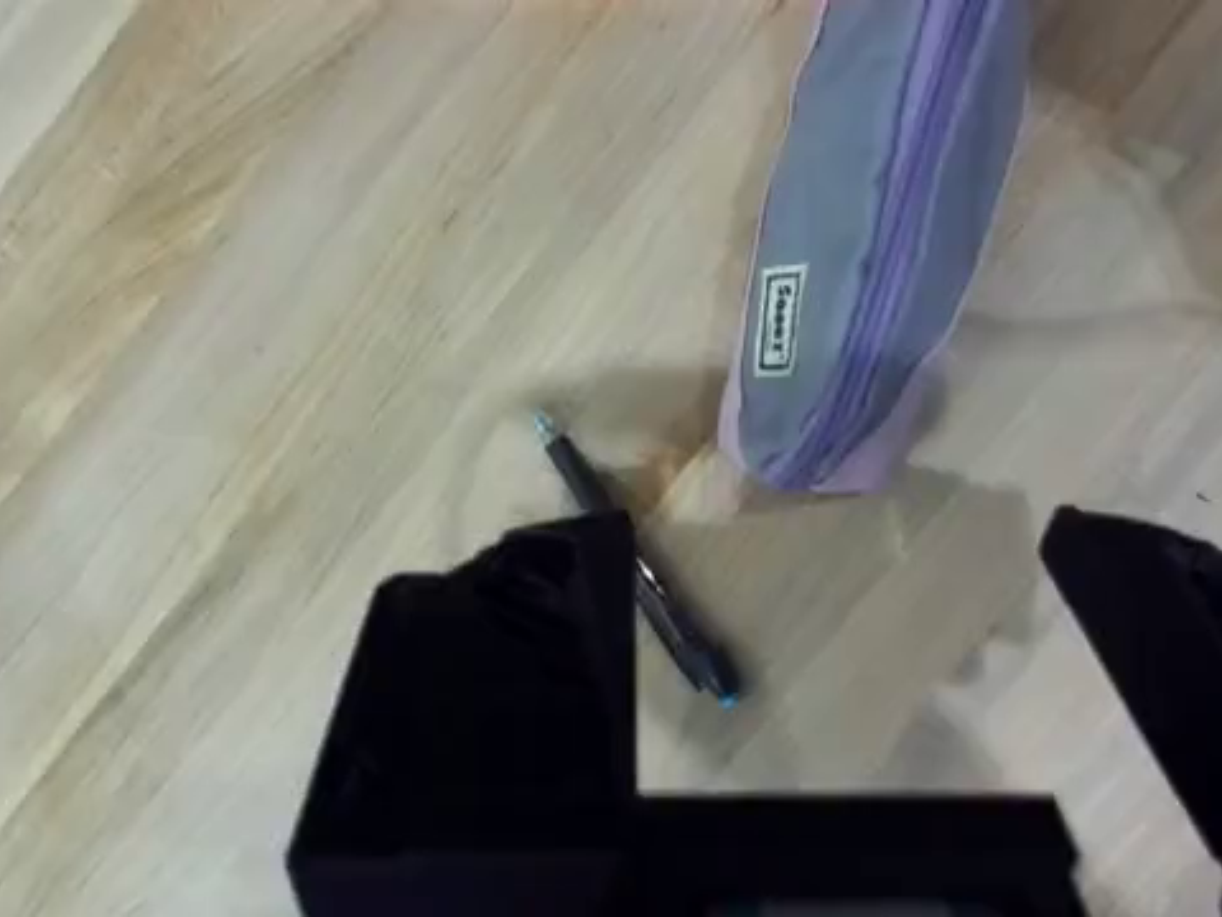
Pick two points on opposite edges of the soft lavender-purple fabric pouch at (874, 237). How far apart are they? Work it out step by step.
Real span ≈ 7.8 cm
Endpoints: (761, 206), (977, 266)
Span in the image = √((977 − 761)² + (266 − 206)²) = 224 px
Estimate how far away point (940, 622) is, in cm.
38.0
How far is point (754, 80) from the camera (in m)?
0.390
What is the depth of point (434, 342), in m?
0.401
